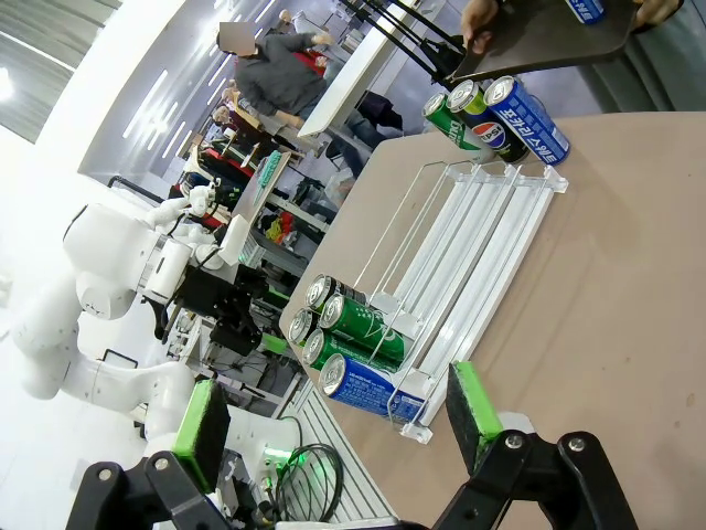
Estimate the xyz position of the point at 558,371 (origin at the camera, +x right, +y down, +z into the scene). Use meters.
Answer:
(0.207, 0.098, 0.362)

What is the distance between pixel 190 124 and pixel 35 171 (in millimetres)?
1930

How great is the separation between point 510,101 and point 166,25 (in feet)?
14.094

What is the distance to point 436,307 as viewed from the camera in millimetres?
566

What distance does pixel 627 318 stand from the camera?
1.051 feet

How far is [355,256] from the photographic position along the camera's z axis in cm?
87.4

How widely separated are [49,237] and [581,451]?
437.9cm

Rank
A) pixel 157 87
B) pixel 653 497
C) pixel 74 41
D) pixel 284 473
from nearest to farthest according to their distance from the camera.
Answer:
pixel 653 497 → pixel 284 473 → pixel 74 41 → pixel 157 87

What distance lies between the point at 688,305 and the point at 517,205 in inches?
11.16

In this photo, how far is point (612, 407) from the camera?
0.966ft

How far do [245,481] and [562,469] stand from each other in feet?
4.004

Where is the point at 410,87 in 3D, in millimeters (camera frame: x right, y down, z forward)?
(556, -1817, 3606)

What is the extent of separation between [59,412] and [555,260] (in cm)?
347.3

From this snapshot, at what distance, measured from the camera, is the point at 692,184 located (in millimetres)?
299

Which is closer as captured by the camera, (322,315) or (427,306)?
(322,315)

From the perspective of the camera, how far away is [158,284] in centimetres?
45.6

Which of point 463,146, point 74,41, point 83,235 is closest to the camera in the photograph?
point 83,235

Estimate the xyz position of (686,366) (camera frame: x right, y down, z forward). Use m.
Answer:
(0.281, 0.077, 0.249)

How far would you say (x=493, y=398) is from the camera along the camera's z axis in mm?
416

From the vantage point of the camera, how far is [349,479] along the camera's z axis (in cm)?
76.5

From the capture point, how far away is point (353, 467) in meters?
0.774

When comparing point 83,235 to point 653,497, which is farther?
point 83,235

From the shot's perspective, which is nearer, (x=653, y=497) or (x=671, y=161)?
(x=653, y=497)
